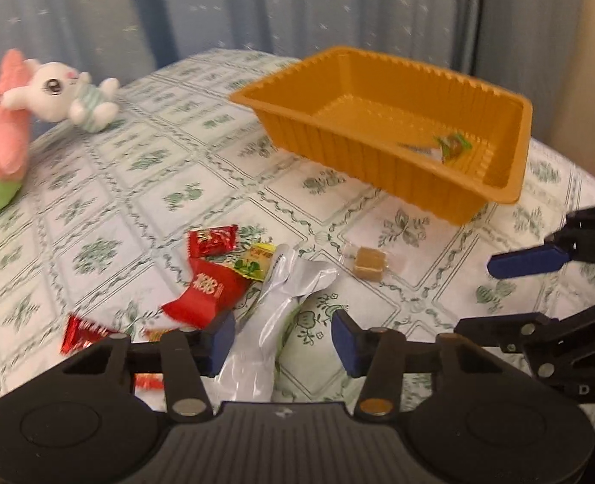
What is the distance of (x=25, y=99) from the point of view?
28.9 centimetres

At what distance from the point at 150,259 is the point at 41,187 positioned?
260 millimetres

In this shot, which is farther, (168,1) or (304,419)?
(168,1)

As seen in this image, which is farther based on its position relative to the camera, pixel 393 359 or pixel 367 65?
pixel 367 65

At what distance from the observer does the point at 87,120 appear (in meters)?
0.378

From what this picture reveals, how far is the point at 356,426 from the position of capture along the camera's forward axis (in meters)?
0.055

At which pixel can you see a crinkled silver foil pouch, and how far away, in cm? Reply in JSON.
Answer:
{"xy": [275, 310], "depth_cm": 18.7}

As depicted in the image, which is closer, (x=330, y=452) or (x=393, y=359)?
(x=330, y=452)

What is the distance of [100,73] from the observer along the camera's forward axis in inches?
21.38

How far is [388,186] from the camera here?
0.868 ft

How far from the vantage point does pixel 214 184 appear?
29.5 centimetres

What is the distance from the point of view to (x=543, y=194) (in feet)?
0.863

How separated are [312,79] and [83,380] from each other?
1.271ft

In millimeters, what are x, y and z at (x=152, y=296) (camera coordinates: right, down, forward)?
(-108, 41, 220)

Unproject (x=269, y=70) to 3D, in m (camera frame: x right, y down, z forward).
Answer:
(-0.044, -0.289, 0.487)

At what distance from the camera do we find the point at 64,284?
0.228 m

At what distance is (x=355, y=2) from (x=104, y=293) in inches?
36.53

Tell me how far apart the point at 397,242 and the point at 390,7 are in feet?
3.527
